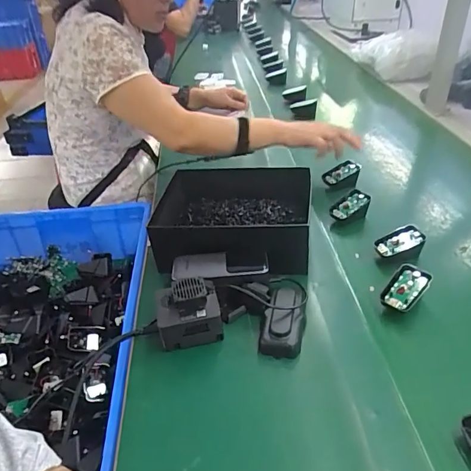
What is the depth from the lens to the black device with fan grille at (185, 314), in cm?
54.3
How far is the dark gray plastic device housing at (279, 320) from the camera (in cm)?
53.8
